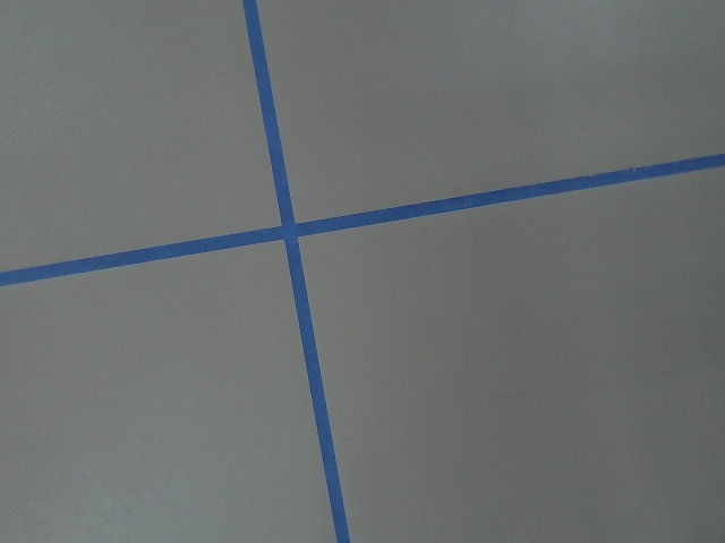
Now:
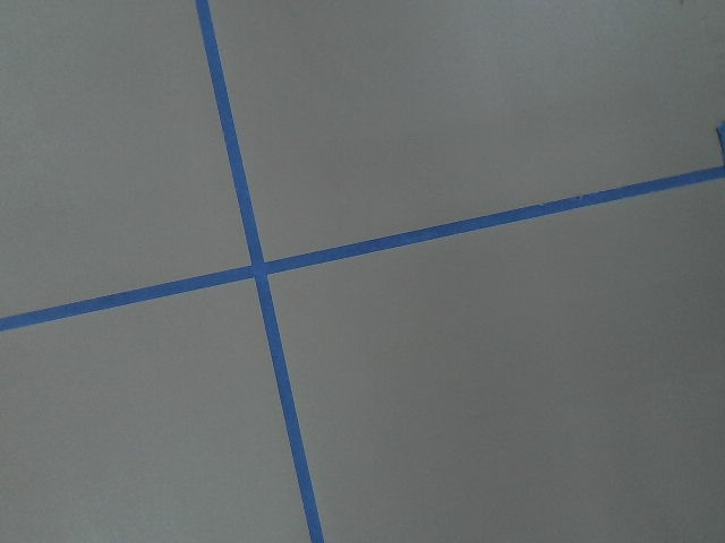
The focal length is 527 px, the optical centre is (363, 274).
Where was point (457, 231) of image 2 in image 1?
[501, 200]
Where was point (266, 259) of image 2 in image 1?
[298, 221]
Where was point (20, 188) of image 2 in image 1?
[38, 132]
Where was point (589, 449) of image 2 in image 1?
[625, 435]
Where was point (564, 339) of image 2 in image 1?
[607, 320]
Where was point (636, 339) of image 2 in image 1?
[681, 323]
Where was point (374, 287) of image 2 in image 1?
[410, 256]
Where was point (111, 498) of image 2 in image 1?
[127, 463]
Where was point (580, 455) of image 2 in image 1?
[615, 440]
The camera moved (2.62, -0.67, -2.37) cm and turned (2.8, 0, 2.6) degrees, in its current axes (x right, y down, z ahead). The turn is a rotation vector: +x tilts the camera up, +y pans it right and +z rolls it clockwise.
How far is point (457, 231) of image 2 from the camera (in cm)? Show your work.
Match in image 1: (501, 200)
Lens distortion: small
Corrected for the turn = (501, 200) rotated by (-2.8, 0, -2.6) degrees = (497, 220)
Disparity in x = 497 - 457 = 40 px
Pixels from centre = 497 - 363 = 134 px
Depth = (focal length * move right - pixels from centre * move ahead) / disparity = (527 * 2.62 - 134 * (-2.37)) / 40 = (1380.74 - (-317.58)) / 40 = 1698.32 / 40 = 42.5 cm
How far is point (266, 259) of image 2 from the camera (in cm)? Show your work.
Match in image 1: (298, 221)
Lens distortion: small
Corrected for the turn = (298, 221) rotated by (-2.8, 0, -2.6) degrees = (296, 250)
Disparity in x = 296 - 266 = 30 px
Pixels from centre = 296 - 363 = -67 px
Depth = (focal length * move right - pixels from centre * move ahead) / disparity = (527 * 2.62 - (-67) * (-2.37)) / 30 = (1380.74 - 158.79) / 30 = 1221.95 / 30 = 40.7 cm
